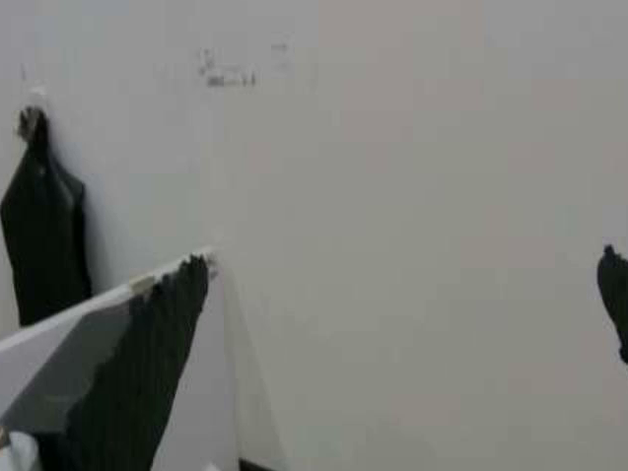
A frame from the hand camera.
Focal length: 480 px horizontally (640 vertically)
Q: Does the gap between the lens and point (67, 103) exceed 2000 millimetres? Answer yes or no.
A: no
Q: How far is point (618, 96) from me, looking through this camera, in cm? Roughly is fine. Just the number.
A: 57
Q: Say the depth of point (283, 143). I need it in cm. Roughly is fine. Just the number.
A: 86
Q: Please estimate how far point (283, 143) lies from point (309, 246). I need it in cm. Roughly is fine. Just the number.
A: 14
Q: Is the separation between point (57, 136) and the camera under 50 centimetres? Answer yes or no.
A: no
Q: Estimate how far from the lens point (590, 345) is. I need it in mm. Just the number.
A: 640
